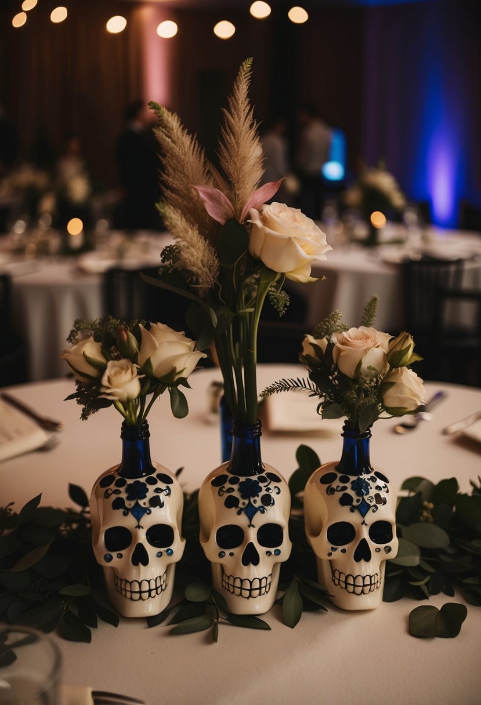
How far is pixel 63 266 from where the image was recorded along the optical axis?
386 cm

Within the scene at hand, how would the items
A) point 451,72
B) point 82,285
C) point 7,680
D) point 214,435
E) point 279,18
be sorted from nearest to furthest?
point 7,680 < point 214,435 < point 82,285 < point 451,72 < point 279,18

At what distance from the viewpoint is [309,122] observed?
31.1ft

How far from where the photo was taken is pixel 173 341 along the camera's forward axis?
2.77ft

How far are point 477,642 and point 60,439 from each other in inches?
36.9

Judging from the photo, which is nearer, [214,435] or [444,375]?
[214,435]

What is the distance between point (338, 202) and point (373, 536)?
7867mm

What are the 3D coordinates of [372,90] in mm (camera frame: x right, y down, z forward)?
(1951, -3863, 10125)

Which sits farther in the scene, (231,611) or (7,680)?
(231,611)

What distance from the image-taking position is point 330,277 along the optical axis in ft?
12.9

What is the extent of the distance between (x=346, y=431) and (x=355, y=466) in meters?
0.05

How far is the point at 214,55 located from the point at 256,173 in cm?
1099

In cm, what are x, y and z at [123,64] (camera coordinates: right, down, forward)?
(-182, -451, 1073)

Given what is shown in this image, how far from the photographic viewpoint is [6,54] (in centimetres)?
1028

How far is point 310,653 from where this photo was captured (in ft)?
2.80

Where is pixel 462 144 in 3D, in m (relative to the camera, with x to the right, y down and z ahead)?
(2.86, -2.68, 8.84)

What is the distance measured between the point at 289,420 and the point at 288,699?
777mm

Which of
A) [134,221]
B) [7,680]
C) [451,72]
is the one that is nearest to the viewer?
[7,680]

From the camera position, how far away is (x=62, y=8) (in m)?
1.23

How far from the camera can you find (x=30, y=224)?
201 inches

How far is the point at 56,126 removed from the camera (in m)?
10.7

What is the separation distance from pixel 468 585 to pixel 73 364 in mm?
630

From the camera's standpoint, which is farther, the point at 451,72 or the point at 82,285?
the point at 451,72
